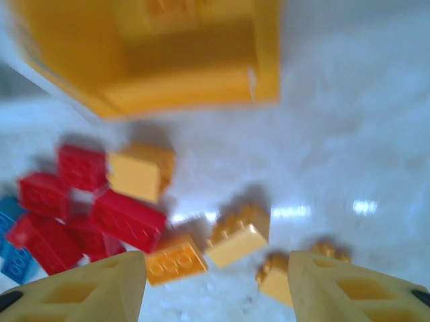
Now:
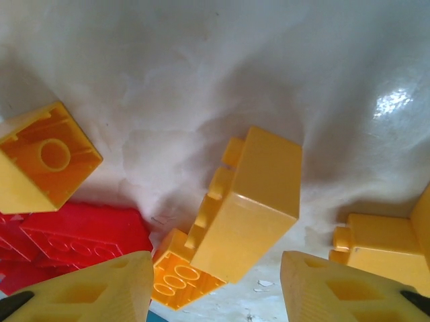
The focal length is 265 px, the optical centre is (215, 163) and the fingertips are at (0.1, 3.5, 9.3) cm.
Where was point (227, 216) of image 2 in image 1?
[242, 235]
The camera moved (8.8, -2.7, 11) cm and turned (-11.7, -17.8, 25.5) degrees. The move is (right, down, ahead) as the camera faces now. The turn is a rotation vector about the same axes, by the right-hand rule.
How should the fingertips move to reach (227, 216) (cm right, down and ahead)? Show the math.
In image 1: (242, 235)
Lens distortion: small
With the camera's turn undone = (242, 235) rotated by (11.7, 17.8, -25.5) degrees = (346, 146)
Disparity in x = 346 − 227 = 119 px
Pixels from centre = 346 − 215 = 131 px
Depth = (focal length × move right − pixels from centre × move ahead) / disparity = (265 × 8.8 − 131 × 11) / 119 = (2332 − 1441) / 119 = 891 / 119 = 7.5 cm
Right of the camera = (x − centre x) × depth / focal length = (227 − 215) × 7.5 / 265 = 0.3 cm
Down from the camera = (y − centre y) × depth / focal length = (216 − 163) × 7.5 / 265 = 1.5 cm
Offset = (right, down, depth) − fingertips = (0.3, 1.5, 7.5) − (0.1, 3.5, 9.3) = (0.2, -2.0, -1.8) cm
Between the fingers? no
